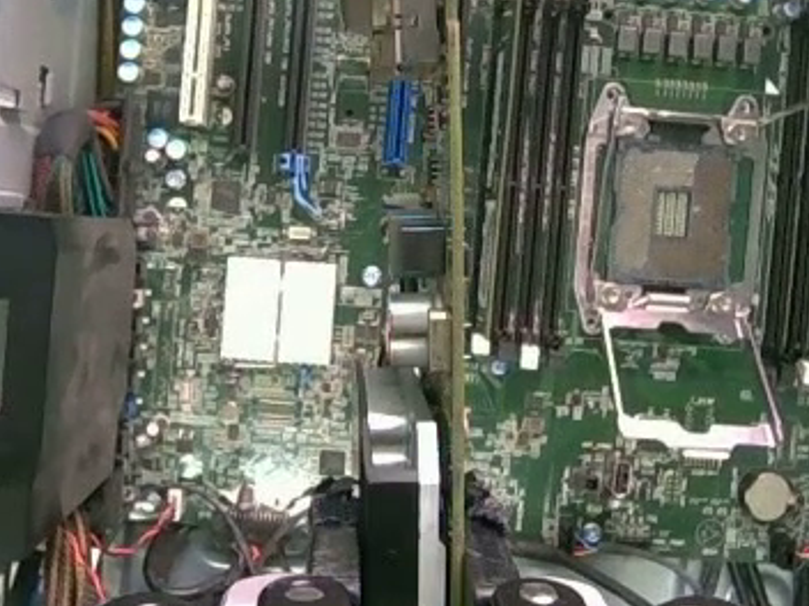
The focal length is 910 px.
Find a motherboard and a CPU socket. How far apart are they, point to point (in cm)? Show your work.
Motherboard: at (681, 19), depth ≈ 37.1 cm
CPU socket: at (672, 189), depth ≈ 37.1 cm
Gap in the image plane ≈ 7.0 cm
Depth gap = 37.1 − 37.1 = 0.0 cm
Straight-line distance = √(gap in the image plane² + depth gap²) = √(7.0² + 0.0²) = 7.0 cm
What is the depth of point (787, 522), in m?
0.377
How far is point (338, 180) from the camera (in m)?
0.368
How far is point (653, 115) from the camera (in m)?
0.368
